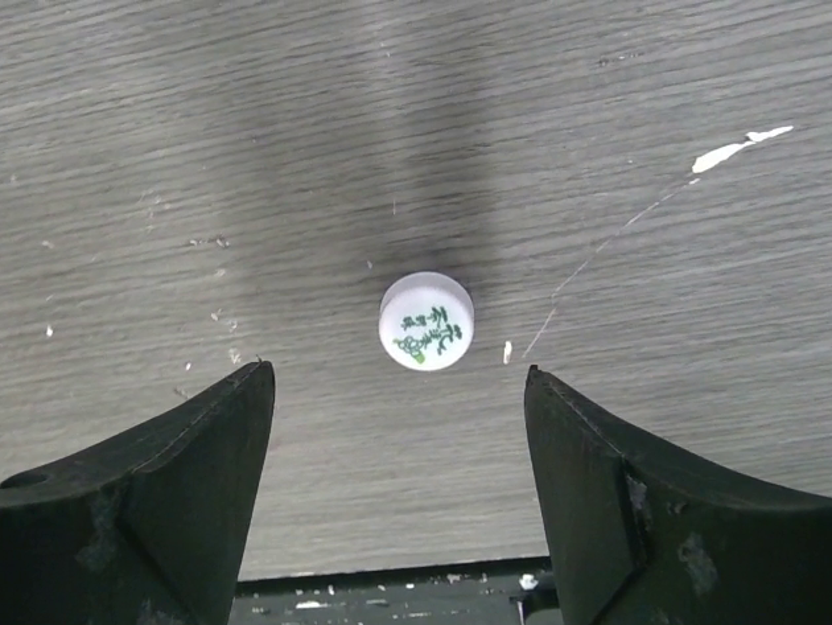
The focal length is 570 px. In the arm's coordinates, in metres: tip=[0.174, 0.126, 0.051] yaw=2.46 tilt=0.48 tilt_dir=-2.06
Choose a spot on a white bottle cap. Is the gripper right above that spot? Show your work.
White bottle cap: at (425, 304)
Where the gripper would land: (407, 334)
Error right in the image ≈ 0.006 m
Error up in the image ≈ 0.010 m
Image right, in the arm's axes = (cos(yaw), sin(yaw)) = (cos(2.46), sin(2.46)) = (-0.777, 0.630)
Image up, in the arm's axes = (-sin(yaw), cos(yaw)) = (-0.630, -0.777)
Move = error right * image right + error up * image up = 0.006 * (-0.777, 0.630) + 0.010 * (-0.630, -0.777) = (-0.011, -0.004) m
New position = tip + move = (0.174, 0.126) + (-0.011, -0.004) = (0.163, 0.122) m
Distance to move = sqrt((-0.011)^2 + (-0.004)^2) = 0.012 m
Lined up (within 0.02 m)? 0.012 < 0.02, so yes
